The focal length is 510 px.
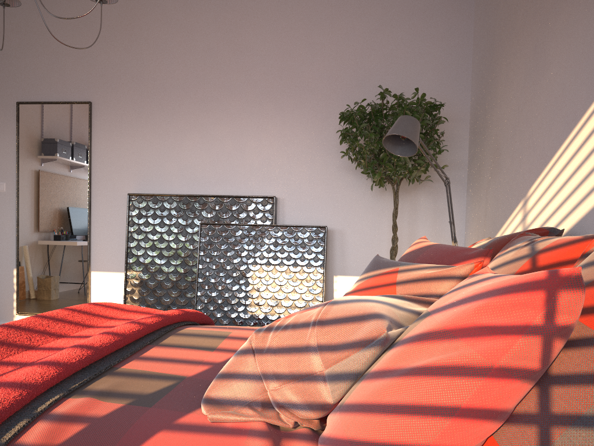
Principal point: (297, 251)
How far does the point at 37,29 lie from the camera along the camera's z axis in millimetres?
4407

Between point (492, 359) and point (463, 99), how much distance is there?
3550 millimetres

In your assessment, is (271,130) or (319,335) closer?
(319,335)

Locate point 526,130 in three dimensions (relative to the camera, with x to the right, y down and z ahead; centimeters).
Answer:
(113, -60, 254)

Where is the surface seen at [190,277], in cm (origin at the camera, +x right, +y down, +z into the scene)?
(-87, 22, 420)

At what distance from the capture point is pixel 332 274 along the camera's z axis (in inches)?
164

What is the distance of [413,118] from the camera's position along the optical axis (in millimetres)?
2712

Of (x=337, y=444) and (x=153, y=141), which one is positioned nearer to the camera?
(x=337, y=444)

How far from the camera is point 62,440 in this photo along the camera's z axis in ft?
3.81

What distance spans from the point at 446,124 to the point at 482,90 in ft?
1.54

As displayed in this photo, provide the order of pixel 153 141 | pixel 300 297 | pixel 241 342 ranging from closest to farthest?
pixel 241 342 < pixel 300 297 < pixel 153 141

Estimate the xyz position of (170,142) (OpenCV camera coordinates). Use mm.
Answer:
(-1061, -909, 4299)

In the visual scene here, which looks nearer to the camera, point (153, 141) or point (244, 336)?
point (244, 336)

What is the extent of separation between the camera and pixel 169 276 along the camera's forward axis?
4225 millimetres

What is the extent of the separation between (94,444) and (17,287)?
154 inches

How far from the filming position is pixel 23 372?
4.40ft

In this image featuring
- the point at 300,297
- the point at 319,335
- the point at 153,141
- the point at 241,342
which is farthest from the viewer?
the point at 153,141

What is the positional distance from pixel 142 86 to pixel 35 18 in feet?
3.72

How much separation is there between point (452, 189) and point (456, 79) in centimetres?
84

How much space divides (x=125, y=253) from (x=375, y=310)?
3.63m

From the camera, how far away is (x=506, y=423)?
2.97 ft

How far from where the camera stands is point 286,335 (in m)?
1.31

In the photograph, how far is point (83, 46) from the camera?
4.36m
